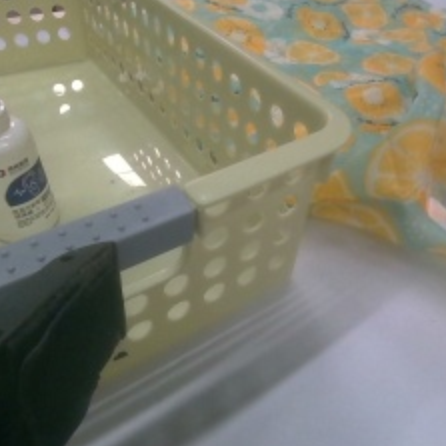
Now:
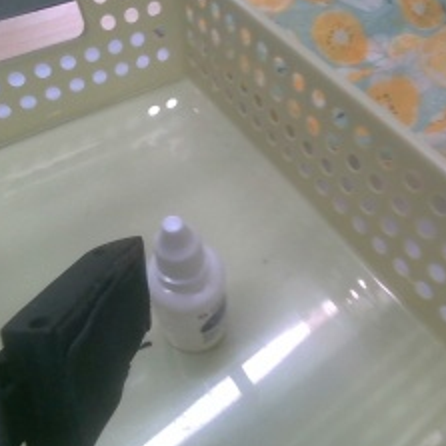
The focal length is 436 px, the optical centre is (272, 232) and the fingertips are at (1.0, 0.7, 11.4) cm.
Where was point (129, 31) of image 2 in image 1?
[27, 4]
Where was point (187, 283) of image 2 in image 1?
out of view
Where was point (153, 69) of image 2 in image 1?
[54, 45]
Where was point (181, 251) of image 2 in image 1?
out of view
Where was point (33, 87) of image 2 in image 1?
out of view
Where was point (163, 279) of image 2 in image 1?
out of view
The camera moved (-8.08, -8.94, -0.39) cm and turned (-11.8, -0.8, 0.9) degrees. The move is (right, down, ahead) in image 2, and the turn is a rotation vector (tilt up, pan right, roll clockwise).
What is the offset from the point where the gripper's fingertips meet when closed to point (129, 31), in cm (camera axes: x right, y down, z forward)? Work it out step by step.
Match in image 1: (27, 4)
Lens distortion: small
Without the rotation = (27, 4) rotated by (11.8, 0.8, -0.9) degrees = (-5, -119)
Shift in y = -119 - 31 = -150 px
Pixels from centre = -119 - 232 = -351 px
Depth = (focal length × move down - pixels from centre × move ahead) / shift = (436 × (-8.94) - (-351) × (-0.39)) / (-150) = (-3897.84 - 136.89) / (-150) = -4034.73 / (-150) = 26.9 cm
Right of the camera = (x - centre x) × depth / focal length = (129 - 272) × 26.9 / 436 = -8.8 cm
Down from the camera = (y - centre y) × depth / focal length = (31 - 232) × 26.9 / 436 = -12.4 cm
Offset = (right, down, depth) - fingertips = (-8.8, -12.4, 26.9) - (1.0, 0.7, 11.4) = (-9.8, -13.1, 15.5) cm
Between the fingers? no
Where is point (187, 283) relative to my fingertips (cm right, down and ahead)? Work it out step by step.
Match in image 1: out of view, so can't triangulate
Depth by eye ≈ 15.5 cm
Right of the camera = (x - centre x) × depth / focal length = (187 - 272) × 15.5 / 436 = -3.0 cm
Down from the camera = (y - centre y) × depth / focal length = (283 - 232) × 15.5 / 436 = 1.8 cm
Offset = (right, down, depth) - fingertips = (-3.0, 1.8, 15.5) - (1.0, 0.7, 11.4) = (-4.0, 1.1, 4.1) cm
Between the fingers? no
